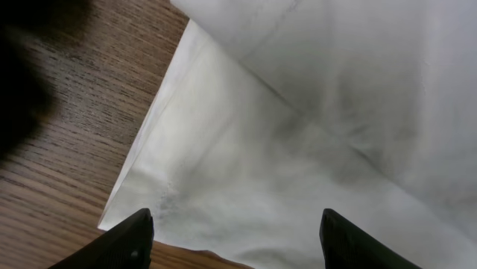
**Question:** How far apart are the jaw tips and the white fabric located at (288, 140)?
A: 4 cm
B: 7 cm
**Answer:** A

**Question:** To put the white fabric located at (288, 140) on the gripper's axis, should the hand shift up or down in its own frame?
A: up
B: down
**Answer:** A

